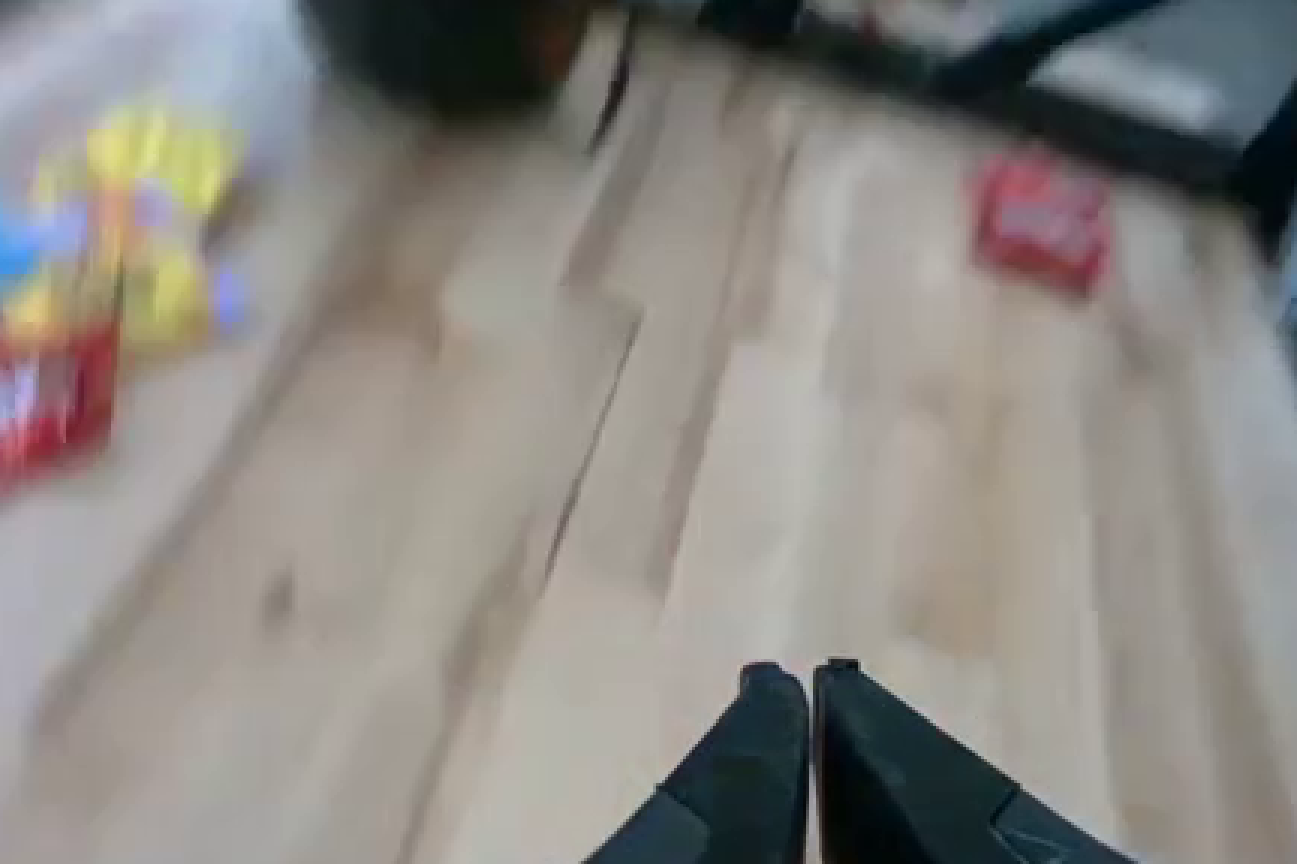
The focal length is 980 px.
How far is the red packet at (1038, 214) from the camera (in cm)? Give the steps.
True span ~ 8.2 cm
Opposite edges: (979, 192), (1108, 242)
Span in pixels = sqrt((1108 - 979)**2 + (242 - 192)**2) = 138 px
Depth = focal length * true span / span in pixels = 980 * 8.2 / 138 = 58.2 cm
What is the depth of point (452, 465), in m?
0.38
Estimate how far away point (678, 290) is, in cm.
47.6
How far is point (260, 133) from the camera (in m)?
0.47
